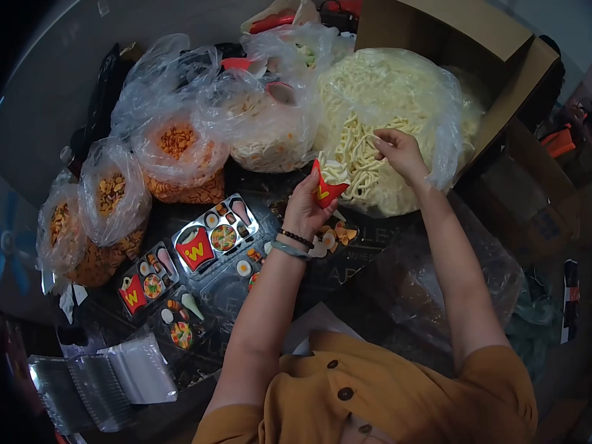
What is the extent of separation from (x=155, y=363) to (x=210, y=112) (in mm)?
554

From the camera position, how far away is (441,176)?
0.818 feet

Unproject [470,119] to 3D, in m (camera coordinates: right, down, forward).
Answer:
(0.399, -0.246, 0.373)

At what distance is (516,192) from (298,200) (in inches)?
35.82

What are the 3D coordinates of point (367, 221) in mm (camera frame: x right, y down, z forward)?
(162, -2, 499)

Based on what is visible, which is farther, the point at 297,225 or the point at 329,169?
the point at 329,169

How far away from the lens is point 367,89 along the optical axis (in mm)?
443

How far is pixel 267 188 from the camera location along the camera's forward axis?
1.766 feet

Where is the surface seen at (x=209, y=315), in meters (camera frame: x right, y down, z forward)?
(-0.186, 0.194, 0.425)

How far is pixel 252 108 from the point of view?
53.6 cm

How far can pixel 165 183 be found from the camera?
1.433ft

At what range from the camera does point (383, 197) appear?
46.7 centimetres

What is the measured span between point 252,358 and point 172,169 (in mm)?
360

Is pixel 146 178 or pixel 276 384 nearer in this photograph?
pixel 276 384

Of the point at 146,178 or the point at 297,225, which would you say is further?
the point at 146,178

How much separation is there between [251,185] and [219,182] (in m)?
0.08

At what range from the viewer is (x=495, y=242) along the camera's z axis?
2.113 feet

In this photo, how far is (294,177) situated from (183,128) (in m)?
0.35

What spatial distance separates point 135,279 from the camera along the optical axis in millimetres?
433

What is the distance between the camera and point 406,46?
453 millimetres

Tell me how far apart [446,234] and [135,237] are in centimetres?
67.0
